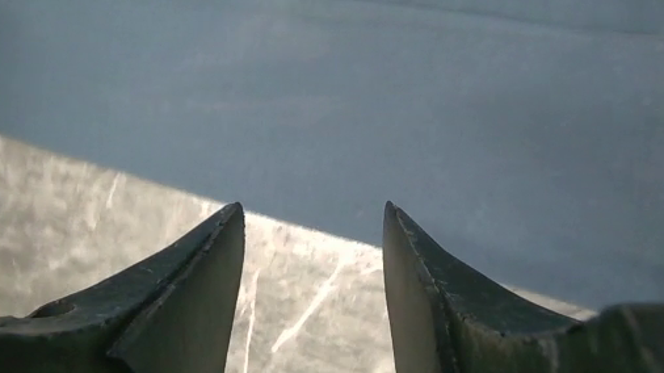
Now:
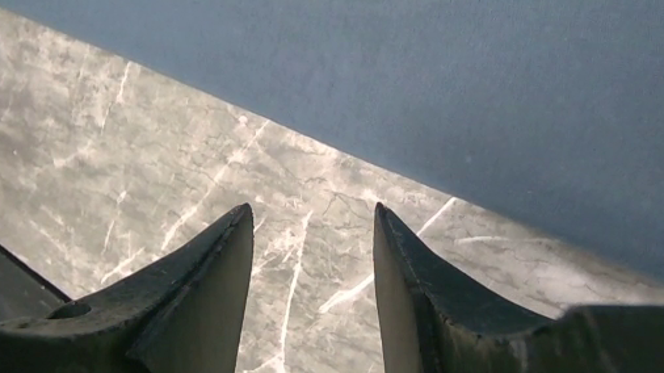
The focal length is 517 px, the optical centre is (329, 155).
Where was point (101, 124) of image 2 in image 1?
[93, 226]
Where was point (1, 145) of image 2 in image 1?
[1, 258]
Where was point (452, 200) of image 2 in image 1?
[354, 243]
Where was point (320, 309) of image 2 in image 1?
[272, 349]
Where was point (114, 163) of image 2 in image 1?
[102, 257]
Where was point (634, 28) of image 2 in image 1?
[440, 115]
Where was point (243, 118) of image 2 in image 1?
[205, 205]
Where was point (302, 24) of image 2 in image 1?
[243, 135]
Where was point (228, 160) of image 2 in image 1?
hidden
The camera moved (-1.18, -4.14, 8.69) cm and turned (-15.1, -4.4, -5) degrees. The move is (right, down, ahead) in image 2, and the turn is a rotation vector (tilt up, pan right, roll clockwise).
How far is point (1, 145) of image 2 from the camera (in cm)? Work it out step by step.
In image 1: (1, 258)
Lens distortion: small
Corrected for the turn = (1, 258) rotated by (15.1, 4.4, 5) degrees = (56, 93)
Parallax in x = 56 - 1 = 55 px
Pixels from centre = 56 - 329 = -273 px
Depth = (focal length · move right - pixels from centre · move ahead) / parallax = (517 · (-1.18) - (-273) · 8.69) / 55 = (-610.06 - (-2372.37)) / 55 = 1762.31 / 55 = 32.0 cm
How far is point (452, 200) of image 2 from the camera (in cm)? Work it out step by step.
In image 1: (354, 243)
Lens distortion: small
Corrected for the turn = (354, 243) rotated by (15.1, 4.4, 5) degrees = (392, 110)
Parallax in y = 110 - 200 = -90 px
Pixels from centre = 110 - 155 = -45 px
Depth = (focal length · move down - pixels from centre · move ahead) / parallax = (517 · (-4.14) - (-45) · 8.69) / (-90) = (-2140.38 - (-391.05)) / (-90) = -1749.33 / (-90) = 19.4 cm
